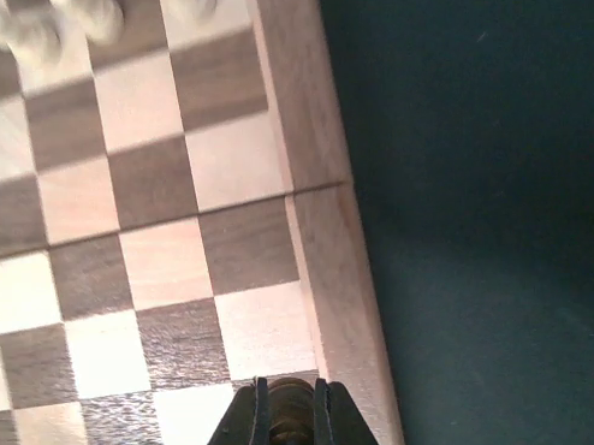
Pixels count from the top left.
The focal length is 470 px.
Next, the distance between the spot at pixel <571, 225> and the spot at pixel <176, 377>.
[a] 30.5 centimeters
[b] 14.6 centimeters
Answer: [b]
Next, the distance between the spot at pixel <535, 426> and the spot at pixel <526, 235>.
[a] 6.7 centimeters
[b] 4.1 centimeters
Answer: [a]
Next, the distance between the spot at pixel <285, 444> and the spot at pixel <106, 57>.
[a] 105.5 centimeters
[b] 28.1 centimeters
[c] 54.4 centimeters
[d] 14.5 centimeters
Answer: [d]
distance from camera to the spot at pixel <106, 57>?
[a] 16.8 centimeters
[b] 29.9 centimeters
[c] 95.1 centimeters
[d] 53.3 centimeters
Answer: [a]
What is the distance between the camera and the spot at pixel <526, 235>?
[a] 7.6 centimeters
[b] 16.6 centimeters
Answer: [b]
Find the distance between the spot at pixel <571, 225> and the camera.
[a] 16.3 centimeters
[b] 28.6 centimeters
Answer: [a]
